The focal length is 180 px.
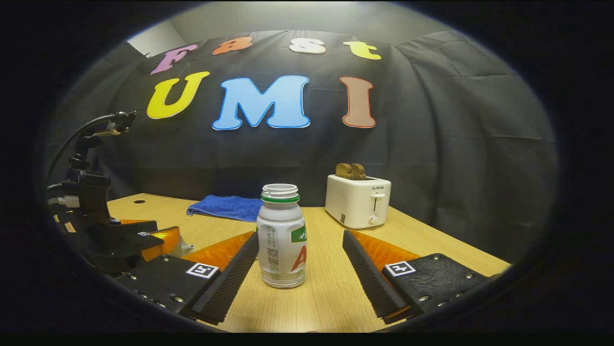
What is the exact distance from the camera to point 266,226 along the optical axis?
159 mm

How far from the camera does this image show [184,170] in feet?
1.822

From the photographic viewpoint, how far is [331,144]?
23.89 inches

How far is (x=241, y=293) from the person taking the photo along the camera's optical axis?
0.514 ft

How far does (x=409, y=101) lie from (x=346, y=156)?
44.0 centimetres

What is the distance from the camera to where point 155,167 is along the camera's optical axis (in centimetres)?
48.8

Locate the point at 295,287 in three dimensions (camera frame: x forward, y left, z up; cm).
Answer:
(18.7, 1.4, -17.7)

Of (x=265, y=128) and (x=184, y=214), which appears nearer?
(x=184, y=214)

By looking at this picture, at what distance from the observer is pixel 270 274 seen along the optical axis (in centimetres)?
17.5

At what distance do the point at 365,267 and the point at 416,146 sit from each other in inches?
28.61

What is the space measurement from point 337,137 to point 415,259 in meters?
0.571

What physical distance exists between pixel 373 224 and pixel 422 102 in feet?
2.278

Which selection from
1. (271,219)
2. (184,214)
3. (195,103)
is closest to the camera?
(271,219)

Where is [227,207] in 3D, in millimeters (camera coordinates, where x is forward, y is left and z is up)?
(436, 222, -111)

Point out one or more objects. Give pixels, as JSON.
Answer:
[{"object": "uncapped water bottle", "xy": [280, 235]}]

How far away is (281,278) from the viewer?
6.85 inches

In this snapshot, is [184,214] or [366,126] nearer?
[184,214]

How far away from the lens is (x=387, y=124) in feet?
2.027
